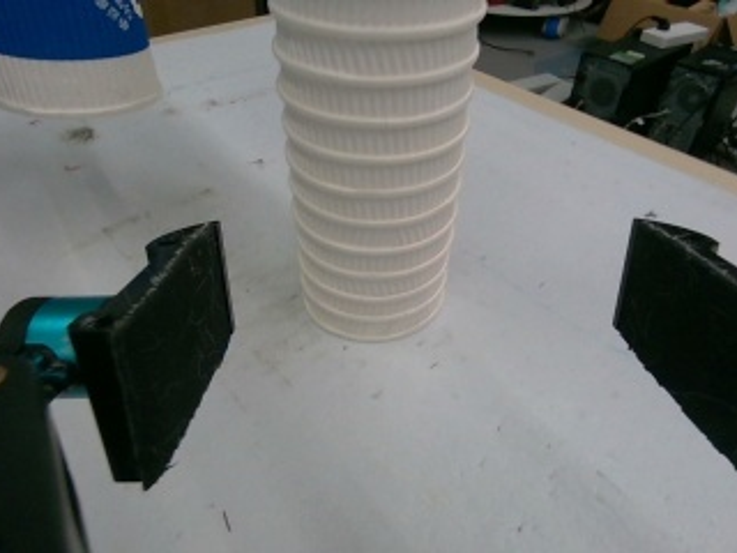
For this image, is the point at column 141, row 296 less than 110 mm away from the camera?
yes
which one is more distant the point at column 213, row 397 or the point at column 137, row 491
the point at column 213, row 397
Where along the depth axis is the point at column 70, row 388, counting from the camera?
75 mm
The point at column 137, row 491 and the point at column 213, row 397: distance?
48 mm
